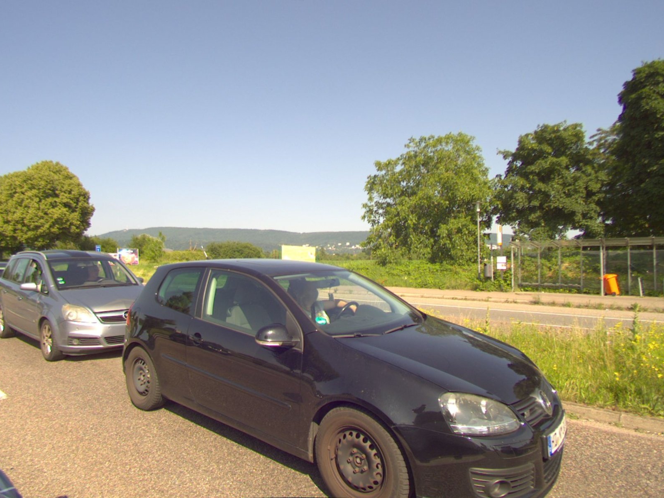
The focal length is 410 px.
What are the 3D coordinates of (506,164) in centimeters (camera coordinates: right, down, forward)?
(1185, -562, 2910)

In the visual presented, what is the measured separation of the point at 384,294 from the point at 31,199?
68.7 metres

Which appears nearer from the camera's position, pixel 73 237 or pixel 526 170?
pixel 526 170

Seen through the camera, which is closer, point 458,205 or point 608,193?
point 458,205

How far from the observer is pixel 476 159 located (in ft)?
95.0

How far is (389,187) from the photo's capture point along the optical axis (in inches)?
1213

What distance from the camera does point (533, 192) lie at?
28.3 m

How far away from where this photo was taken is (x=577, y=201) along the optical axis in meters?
25.4

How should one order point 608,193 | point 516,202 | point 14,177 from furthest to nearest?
point 14,177
point 608,193
point 516,202

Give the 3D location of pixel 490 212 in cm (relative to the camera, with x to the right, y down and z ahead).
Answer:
(1175, -264, 3184)

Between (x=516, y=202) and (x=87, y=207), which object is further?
(x=87, y=207)

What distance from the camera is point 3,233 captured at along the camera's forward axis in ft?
187

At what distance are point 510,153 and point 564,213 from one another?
5152 mm

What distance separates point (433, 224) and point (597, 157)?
13306mm

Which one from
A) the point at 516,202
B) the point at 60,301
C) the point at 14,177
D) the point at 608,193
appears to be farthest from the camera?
the point at 14,177

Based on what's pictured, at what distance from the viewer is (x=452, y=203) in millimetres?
28518

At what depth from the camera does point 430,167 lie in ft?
98.3

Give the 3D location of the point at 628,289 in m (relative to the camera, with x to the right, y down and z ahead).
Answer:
(13.94, 1.86, 20.64)

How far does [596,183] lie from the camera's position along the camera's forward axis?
25614mm

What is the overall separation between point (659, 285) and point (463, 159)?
500 inches

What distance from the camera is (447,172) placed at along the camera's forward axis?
97.9ft

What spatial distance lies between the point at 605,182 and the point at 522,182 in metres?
4.42

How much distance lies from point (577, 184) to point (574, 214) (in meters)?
1.92
